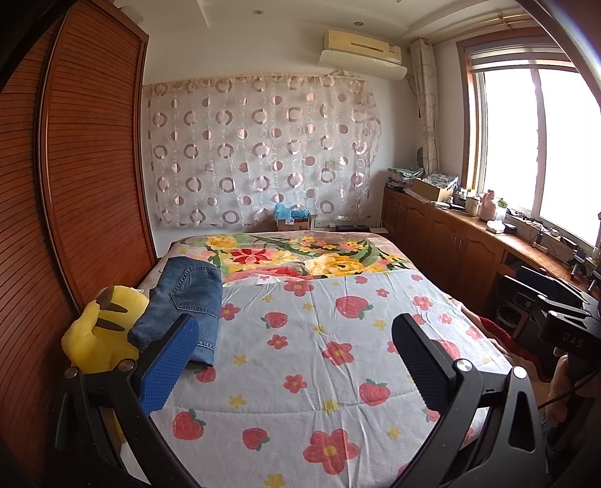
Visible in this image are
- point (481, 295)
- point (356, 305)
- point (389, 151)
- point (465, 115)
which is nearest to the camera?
point (356, 305)

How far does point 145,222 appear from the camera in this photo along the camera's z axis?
1.096m

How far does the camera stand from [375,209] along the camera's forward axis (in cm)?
227.9

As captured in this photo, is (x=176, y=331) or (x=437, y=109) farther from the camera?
(x=437, y=109)

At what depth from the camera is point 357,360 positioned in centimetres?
33.3

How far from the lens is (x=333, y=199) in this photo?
217.3cm

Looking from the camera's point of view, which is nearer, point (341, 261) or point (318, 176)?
point (341, 261)

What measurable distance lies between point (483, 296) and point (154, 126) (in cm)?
291.4

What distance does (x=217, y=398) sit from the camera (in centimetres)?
26.2

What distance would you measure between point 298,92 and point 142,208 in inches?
63.26

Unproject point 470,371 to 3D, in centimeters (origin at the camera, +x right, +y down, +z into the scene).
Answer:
(6.5, 4.4, 5.9)

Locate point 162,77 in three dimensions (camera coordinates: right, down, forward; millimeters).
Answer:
(-1220, -1603, 1405)

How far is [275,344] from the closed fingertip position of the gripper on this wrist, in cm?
26.7

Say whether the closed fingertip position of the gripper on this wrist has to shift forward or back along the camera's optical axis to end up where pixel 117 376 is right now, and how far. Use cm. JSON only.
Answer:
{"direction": "back", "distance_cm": 7.5}

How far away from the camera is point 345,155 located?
200.9cm

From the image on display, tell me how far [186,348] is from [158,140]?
223.8 centimetres

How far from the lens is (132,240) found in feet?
3.160

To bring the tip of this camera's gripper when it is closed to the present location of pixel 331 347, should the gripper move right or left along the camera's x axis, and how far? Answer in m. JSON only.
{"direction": "right", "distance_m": 0.060}

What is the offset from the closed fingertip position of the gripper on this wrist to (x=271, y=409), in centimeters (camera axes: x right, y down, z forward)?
(-3.1, 17.2, 12.4)

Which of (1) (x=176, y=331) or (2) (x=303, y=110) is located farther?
(2) (x=303, y=110)

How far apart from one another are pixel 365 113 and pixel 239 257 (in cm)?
178.0

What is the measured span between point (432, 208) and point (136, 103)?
6.900 ft

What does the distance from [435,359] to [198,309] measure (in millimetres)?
385

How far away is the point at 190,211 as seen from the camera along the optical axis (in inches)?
78.74

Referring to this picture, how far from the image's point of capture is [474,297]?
1203 millimetres

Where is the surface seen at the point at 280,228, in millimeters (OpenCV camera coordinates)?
(-124, -212, 1996)

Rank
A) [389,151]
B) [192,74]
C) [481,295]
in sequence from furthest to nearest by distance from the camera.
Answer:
[389,151] → [192,74] → [481,295]
